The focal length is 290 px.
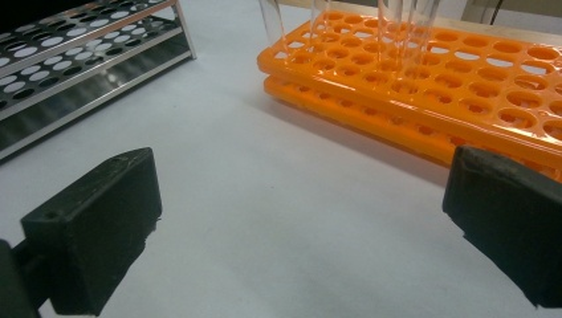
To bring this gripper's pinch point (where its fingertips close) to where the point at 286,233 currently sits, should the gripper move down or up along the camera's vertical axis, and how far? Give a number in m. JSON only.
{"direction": "down", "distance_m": 0.042}

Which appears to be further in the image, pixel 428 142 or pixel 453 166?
pixel 428 142

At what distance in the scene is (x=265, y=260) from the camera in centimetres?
17.6

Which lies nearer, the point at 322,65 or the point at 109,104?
the point at 322,65

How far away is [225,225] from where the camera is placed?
0.195 metres

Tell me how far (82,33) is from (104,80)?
4.9 cm

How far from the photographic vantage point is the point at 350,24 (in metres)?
0.284

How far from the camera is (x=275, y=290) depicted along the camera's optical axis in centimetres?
16.2

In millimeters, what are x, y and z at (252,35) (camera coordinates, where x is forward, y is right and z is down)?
(411, -40, -177)

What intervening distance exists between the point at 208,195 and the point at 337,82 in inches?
5.08

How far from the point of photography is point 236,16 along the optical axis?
0.464m

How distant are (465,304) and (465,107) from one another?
11.7cm

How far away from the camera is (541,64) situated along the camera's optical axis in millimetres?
209

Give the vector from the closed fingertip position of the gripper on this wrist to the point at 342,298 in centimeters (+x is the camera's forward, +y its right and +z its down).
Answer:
(4.3, 2.5, 7.0)

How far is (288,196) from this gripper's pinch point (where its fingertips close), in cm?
9.7

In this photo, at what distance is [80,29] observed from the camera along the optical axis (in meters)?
0.281

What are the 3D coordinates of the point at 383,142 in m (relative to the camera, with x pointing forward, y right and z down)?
(0.236, 0.084, -0.013)

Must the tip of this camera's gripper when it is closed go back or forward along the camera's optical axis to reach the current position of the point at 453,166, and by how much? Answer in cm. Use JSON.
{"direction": "back", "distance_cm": 3.3}

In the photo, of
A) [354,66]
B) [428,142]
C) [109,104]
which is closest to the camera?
[428,142]

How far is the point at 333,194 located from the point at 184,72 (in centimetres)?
25.0

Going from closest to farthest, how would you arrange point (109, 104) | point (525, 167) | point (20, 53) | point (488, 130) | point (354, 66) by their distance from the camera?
point (525, 167) → point (488, 130) → point (354, 66) → point (20, 53) → point (109, 104)

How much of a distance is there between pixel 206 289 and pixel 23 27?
34.0 centimetres

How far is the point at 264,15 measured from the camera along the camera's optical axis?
0.234m

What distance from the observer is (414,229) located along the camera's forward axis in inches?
7.08

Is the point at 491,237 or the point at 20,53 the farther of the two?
the point at 20,53

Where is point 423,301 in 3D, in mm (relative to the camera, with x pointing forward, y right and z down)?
(151, 75, 75)

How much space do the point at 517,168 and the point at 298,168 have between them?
0.162m
